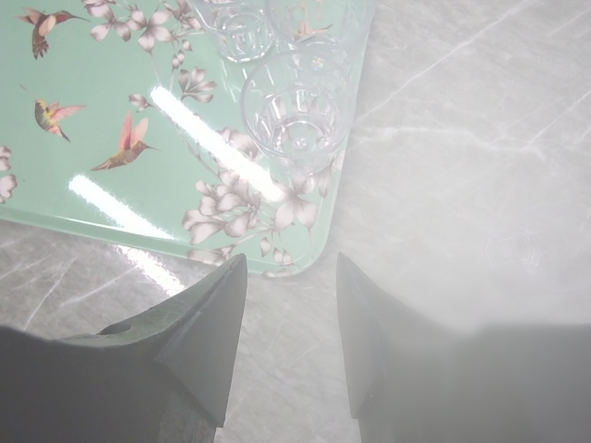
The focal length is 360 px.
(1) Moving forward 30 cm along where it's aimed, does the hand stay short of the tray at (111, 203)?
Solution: No
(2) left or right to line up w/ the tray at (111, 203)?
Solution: left
